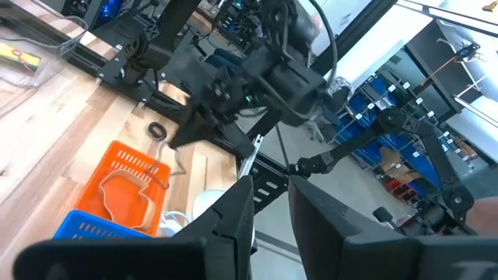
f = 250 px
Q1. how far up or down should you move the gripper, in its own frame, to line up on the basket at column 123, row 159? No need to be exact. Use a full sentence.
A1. The gripper's vertical error to the basket at column 123, row 159, expressed in its own frame, is 13 centimeters down.

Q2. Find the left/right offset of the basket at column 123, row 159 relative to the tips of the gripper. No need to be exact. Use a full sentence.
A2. The side-to-side move that centers the gripper on the basket at column 123, row 159 is 24 centimeters to the left.

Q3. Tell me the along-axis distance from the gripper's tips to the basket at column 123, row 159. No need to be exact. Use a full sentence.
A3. The along-axis distance from the fingertips to the basket at column 123, row 159 works out to 32 centimeters.

